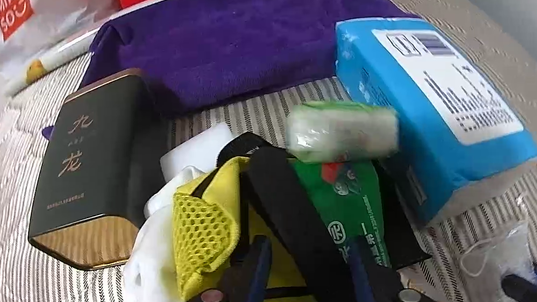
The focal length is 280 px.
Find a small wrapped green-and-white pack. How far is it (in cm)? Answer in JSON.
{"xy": [341, 130], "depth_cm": 12.7}
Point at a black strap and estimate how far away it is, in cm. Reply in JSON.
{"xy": [287, 203], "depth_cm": 12.1}
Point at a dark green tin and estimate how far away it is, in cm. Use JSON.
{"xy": [89, 171], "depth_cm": 11.2}
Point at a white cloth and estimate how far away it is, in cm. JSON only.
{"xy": [152, 266], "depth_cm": 9.8}
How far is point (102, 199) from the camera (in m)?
0.105
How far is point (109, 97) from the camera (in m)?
0.144
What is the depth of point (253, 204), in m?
0.122
